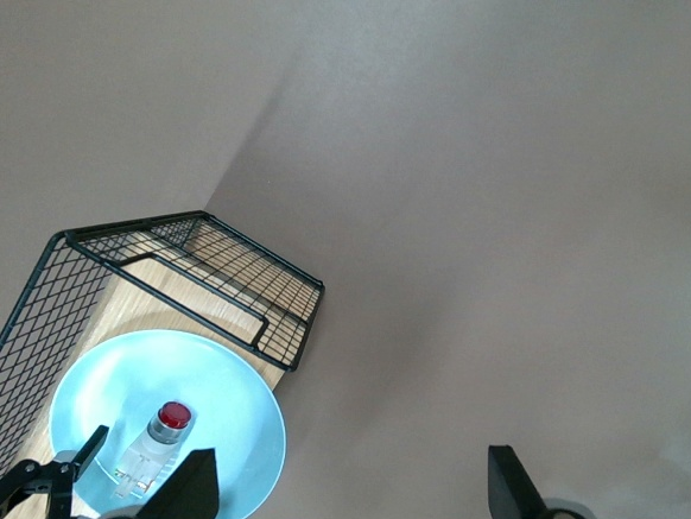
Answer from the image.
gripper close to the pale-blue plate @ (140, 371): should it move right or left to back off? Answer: right
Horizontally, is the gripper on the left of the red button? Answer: No
